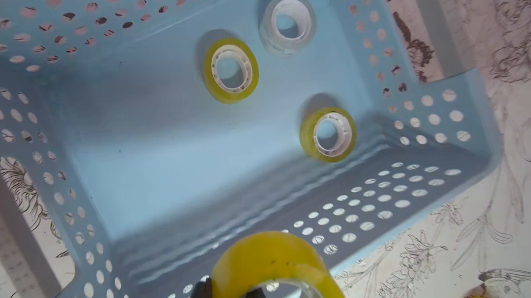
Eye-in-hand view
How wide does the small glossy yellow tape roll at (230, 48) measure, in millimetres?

45 mm

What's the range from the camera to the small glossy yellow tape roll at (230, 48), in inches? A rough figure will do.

8 in

